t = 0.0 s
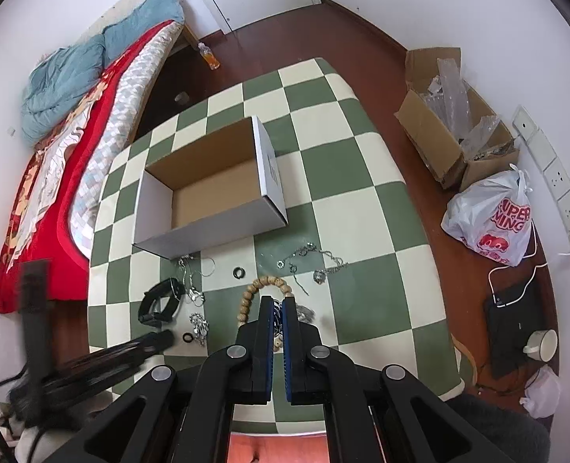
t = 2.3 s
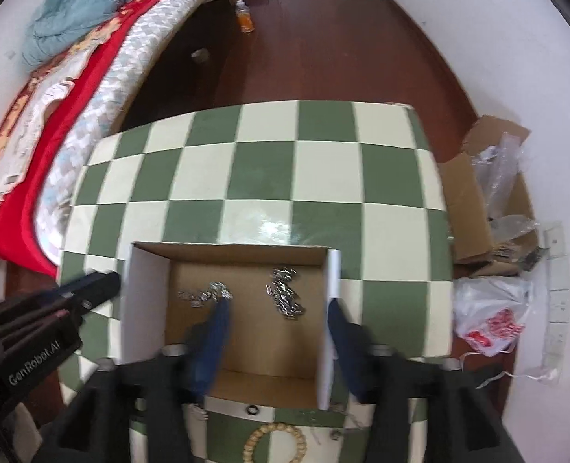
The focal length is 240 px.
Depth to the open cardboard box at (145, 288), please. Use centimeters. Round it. 20 cm.
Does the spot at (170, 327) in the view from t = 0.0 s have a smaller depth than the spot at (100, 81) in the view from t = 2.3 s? Yes.
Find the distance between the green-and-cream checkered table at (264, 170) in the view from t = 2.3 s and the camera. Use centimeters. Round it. 27 cm.
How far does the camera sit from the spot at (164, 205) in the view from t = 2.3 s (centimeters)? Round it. 27 cm.
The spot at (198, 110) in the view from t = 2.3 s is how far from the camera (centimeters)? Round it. 90 cm.
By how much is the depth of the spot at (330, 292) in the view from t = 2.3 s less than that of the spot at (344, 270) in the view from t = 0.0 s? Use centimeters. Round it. 8 cm.
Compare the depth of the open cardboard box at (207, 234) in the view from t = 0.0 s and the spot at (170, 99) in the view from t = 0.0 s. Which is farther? The spot at (170, 99) in the view from t = 0.0 s.
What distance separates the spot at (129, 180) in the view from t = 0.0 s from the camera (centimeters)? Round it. 42 cm.
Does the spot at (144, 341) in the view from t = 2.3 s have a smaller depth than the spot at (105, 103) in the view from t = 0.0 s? Yes.
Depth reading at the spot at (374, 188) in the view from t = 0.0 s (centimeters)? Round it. 26 cm.
